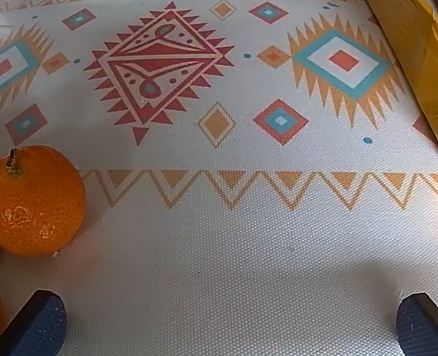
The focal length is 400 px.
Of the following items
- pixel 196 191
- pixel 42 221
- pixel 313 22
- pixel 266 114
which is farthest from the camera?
pixel 313 22

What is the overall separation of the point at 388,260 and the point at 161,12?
0.180m

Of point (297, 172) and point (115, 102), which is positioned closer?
point (297, 172)

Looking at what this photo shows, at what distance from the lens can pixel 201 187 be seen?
0.142 meters

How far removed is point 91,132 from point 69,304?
74 millimetres

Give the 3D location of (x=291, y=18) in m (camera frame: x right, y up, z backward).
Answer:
(0.041, 0.091, -0.210)

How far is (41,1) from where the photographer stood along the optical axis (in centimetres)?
23.7

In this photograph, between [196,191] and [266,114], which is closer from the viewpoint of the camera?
[196,191]

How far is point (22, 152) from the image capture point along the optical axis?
0.113 m

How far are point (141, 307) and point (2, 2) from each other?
255 millimetres

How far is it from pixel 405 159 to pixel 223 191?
0.075 meters

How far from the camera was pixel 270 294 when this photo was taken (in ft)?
0.384

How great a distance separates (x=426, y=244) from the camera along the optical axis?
0.409 feet

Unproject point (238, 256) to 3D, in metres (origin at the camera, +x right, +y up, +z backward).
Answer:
(0.006, -0.025, -0.125)

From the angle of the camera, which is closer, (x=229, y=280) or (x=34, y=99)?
(x=229, y=280)

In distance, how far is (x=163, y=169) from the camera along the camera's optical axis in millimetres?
147

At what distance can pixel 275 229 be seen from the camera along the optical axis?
0.131 metres

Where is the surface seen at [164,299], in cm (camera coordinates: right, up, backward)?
(-1.7, -3.7, -11.7)

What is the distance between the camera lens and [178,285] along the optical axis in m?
0.120

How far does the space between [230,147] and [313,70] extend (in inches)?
2.49

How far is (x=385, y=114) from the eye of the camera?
0.162 meters

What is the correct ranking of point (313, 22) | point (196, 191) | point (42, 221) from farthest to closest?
point (313, 22), point (196, 191), point (42, 221)

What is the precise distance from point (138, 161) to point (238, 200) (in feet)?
0.137
